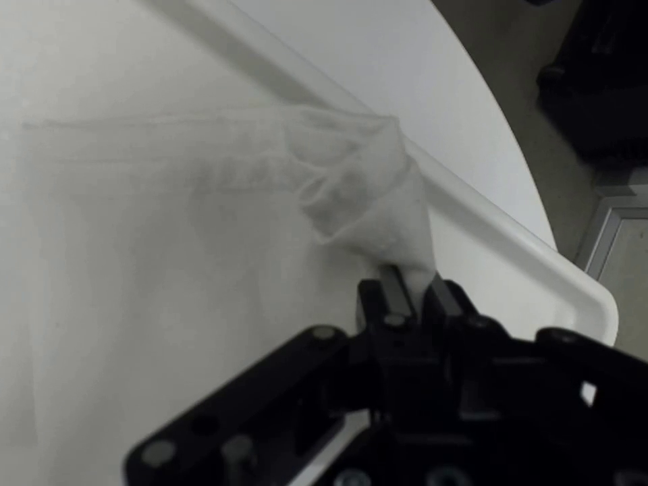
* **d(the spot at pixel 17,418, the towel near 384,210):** 7 inches
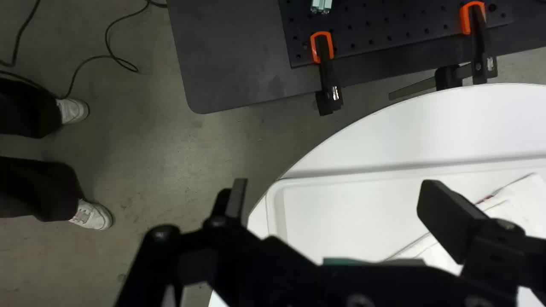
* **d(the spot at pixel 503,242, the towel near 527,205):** 18 inches
